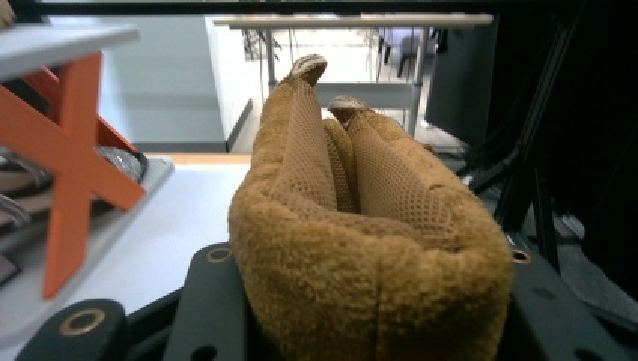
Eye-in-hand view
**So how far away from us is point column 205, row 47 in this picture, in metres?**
1.588 metres.

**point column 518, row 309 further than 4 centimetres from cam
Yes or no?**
Yes.

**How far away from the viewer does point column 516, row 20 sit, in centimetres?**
112.7 centimetres.

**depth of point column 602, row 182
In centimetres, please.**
103.7 centimetres.

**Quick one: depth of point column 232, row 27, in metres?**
1.142 metres.

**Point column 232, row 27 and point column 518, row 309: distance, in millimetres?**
1261 millimetres.

